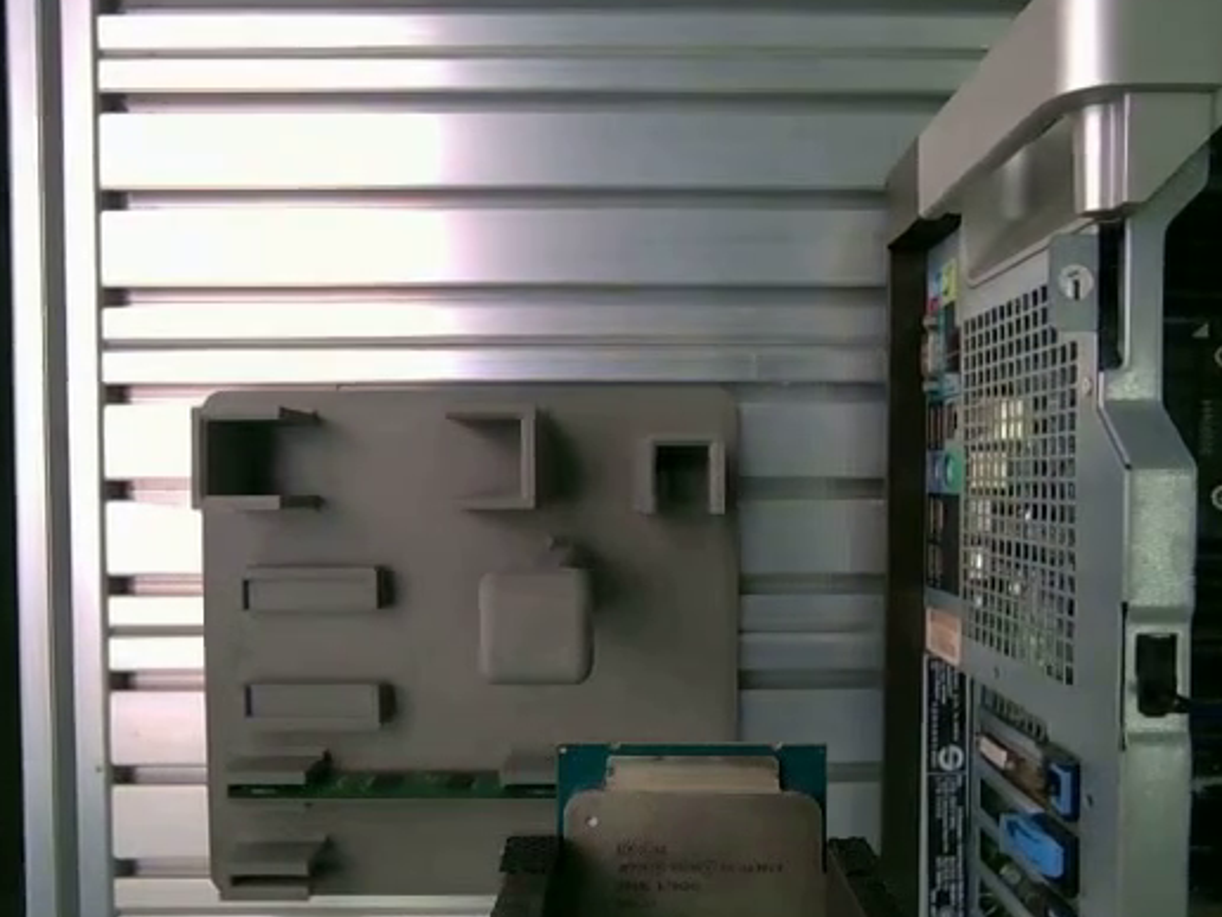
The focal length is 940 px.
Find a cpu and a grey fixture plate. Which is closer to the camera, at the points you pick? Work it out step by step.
Cpu: pixel (690, 899), depth ≈ 15.2 cm
Grey fixture plate: pixel (460, 636), depth ≈ 38.4 cm
Compare the depths: 15.2 < 38.4
Closer: cpu
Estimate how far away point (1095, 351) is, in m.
0.234
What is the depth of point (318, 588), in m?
0.373
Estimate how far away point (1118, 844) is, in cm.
22.4
